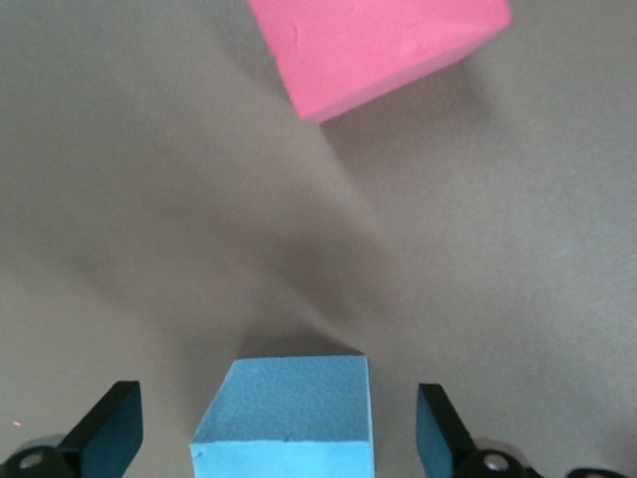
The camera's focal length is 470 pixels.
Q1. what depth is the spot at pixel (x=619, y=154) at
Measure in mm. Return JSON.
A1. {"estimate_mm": 178}

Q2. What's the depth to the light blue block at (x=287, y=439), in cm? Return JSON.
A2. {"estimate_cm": 15.2}

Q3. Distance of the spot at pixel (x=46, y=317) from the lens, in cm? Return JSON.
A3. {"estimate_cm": 21.7}

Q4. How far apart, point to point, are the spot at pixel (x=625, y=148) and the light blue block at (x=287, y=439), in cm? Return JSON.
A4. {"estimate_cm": 16.3}

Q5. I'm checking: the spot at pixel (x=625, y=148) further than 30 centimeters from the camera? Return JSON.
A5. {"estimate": false}

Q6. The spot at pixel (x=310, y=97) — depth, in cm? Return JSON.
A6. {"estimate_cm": 12.6}

